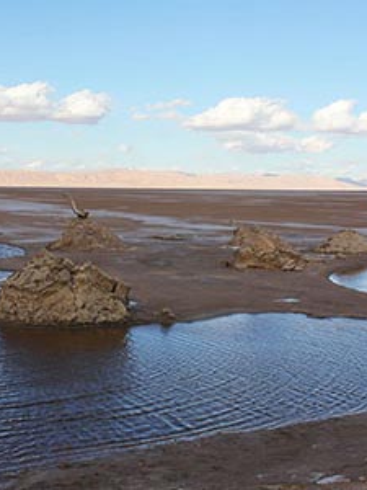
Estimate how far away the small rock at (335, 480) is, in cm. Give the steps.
Edge pixels: (317, 483), (348, 479)
True size: about 31.1 cm
Apparent size = sqrt((348 - 317)^2 + (483 - 479)^2) = 31 px
Focal length: about 800 px
Distance = focal length * true size / apparent size = 800 * 31.1 / 31 = 802.6 cm
